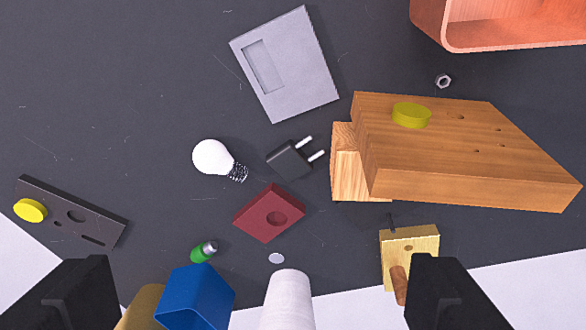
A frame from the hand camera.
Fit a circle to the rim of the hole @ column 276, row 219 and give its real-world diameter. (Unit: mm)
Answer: 23
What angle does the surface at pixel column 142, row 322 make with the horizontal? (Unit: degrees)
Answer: 82
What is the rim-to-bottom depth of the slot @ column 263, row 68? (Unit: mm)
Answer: 3
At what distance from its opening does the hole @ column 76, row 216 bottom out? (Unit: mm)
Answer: 4
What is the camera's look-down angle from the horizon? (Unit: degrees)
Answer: 54
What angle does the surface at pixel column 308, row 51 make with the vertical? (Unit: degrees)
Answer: 90
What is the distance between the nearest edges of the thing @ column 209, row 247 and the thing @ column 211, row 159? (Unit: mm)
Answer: 110
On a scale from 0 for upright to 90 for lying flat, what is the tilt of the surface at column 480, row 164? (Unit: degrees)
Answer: 0
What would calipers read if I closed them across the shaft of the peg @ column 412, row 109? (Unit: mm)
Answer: 25
